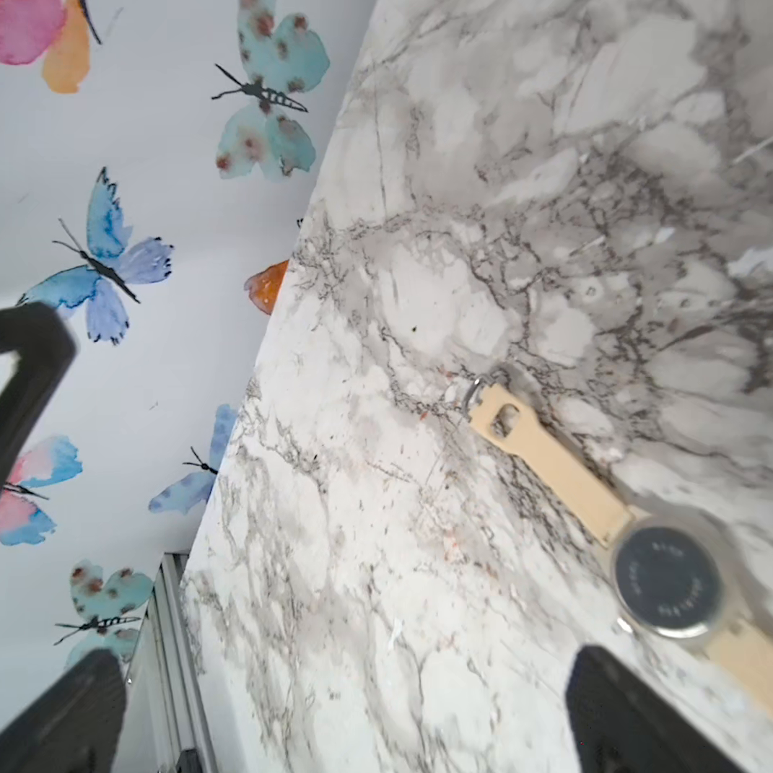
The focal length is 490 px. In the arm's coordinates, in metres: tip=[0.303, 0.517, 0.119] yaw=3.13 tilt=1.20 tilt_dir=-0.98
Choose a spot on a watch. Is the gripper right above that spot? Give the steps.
Watch: pixel (672, 566)
Where the gripper would land: (626, 664)
Offset right in the picture ~ 0.022 m
Offset up in the picture ~ 0.026 m
Picture right, in the arm's axes = (cos(yaw), sin(yaw)) = (cos(3.13), sin(3.13)) = (-1.000, 0.012)
Picture up, in the arm's axes = (-sin(yaw), cos(yaw)) = (-0.012, -1.000)
Move = offset right * picture right + offset up * picture up = 0.022 * (-1.000, 0.012) + 0.026 * (-0.012, -1.000) = (-0.022, -0.026) m
Target = tip + move = (0.303, 0.517) + (-0.022, -0.026) = (0.281, 0.491) m
Length of the move = sqrt((-0.022)**2 + (-0.026)**2) = 0.034 m
Lined up (within 0.02 m)? 0.034 >= 0.02, so no
